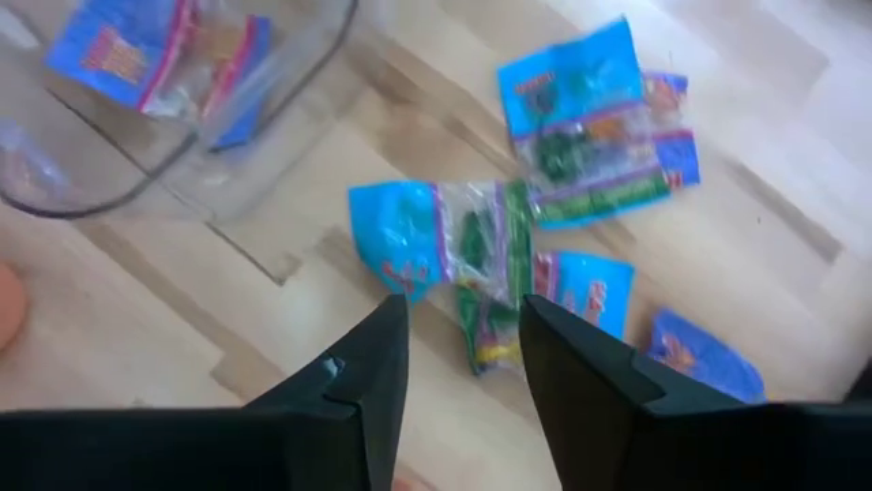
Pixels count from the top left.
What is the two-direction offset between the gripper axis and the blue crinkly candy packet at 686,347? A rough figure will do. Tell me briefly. Move the gripper 125 millimeters to the right and 80 millimeters down.
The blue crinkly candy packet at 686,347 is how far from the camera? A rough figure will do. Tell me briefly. Its depth is about 237 millimeters.
